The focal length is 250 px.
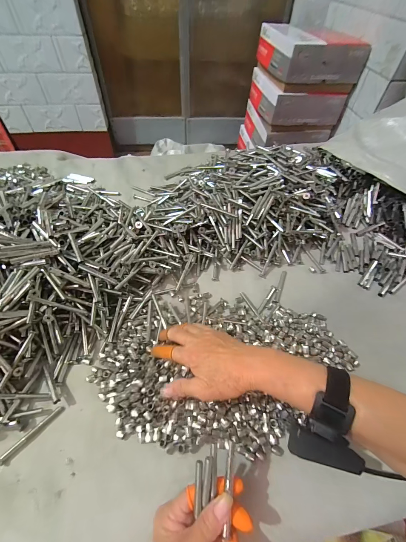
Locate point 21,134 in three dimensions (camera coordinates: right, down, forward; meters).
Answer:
(-0.969, -0.726, 1.329)

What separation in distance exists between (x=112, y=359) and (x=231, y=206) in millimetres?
347

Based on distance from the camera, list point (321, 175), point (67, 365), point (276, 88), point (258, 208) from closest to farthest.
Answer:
point (67, 365)
point (258, 208)
point (321, 175)
point (276, 88)

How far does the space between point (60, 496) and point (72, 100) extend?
60.17 inches

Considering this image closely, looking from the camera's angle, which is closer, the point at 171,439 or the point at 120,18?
the point at 171,439

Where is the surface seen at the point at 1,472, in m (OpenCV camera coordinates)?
(-0.242, 0.241, 0.298)

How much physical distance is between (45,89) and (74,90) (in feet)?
0.423

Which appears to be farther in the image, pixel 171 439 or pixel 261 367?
pixel 171 439

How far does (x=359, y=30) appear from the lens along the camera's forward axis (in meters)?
0.895

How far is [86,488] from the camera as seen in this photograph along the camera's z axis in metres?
0.293

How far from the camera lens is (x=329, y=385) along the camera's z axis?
10.21 inches

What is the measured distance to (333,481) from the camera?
0.288m

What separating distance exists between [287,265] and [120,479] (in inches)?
16.93

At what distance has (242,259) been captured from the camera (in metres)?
0.514

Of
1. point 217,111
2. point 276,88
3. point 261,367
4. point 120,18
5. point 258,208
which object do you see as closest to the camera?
point 261,367

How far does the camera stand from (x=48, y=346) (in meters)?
0.378

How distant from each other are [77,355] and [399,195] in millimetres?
715

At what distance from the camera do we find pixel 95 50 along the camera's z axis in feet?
3.795

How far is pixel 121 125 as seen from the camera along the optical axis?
140.6 centimetres

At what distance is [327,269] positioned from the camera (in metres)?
0.498

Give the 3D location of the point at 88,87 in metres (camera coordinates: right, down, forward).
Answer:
(-0.551, -0.886, 1.200)

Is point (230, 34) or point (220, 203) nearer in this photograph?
point (220, 203)

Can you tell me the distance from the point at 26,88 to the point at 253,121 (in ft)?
3.541
